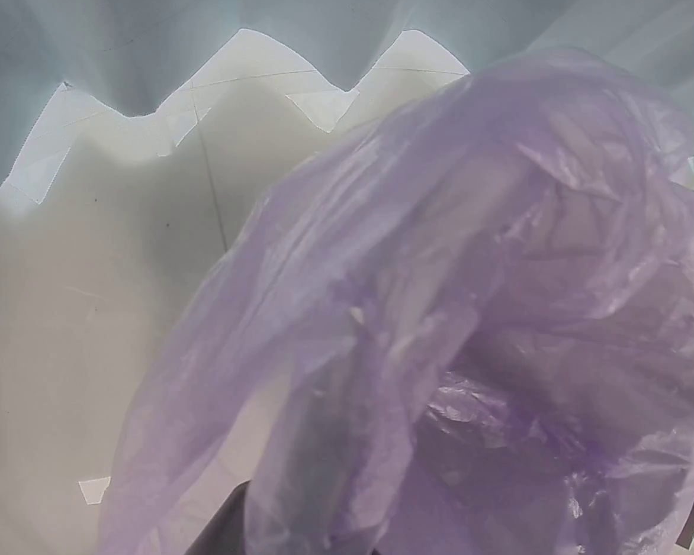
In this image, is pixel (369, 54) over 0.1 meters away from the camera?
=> Yes.
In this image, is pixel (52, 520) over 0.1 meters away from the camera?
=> Yes.
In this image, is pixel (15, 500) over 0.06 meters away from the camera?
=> Yes.
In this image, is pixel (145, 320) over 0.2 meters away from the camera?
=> Yes.
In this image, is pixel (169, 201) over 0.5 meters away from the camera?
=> No.
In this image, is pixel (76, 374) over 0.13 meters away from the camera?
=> Yes.
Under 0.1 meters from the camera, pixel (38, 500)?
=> No.
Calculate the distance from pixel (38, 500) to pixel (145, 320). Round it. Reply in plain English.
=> The distance separating pixel (38, 500) and pixel (145, 320) is roughly 0.25 meters.
